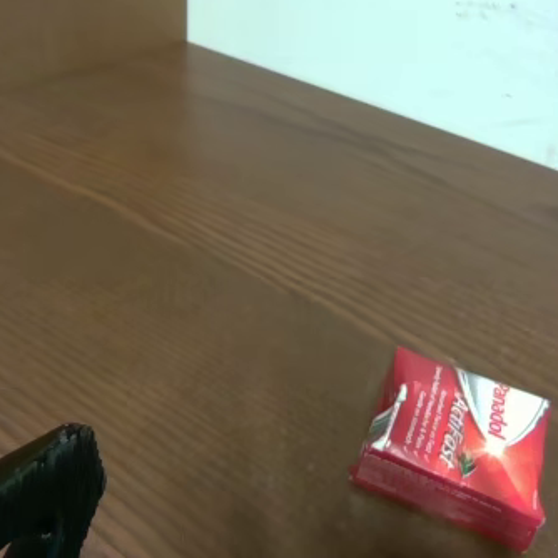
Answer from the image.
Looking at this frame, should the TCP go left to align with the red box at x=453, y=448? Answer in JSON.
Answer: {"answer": false}
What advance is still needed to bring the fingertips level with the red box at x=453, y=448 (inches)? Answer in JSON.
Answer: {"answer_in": 4.5}
